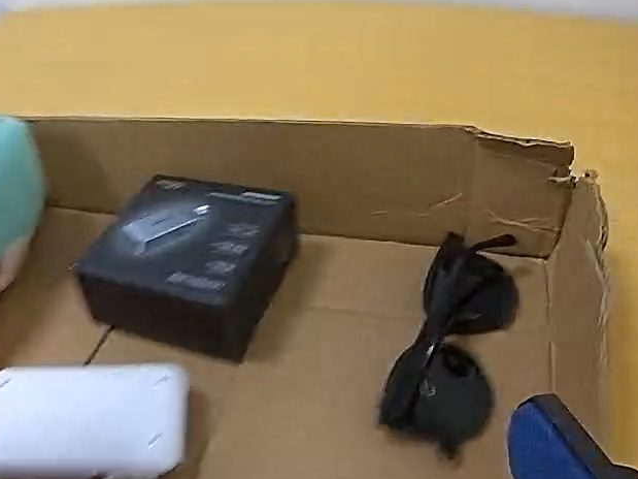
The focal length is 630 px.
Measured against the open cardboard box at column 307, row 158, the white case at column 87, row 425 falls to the left in the image.
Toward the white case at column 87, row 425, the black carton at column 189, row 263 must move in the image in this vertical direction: down.
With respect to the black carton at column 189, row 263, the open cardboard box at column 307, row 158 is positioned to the right in the frame.
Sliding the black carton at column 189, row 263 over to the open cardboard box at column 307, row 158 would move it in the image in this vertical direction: up.
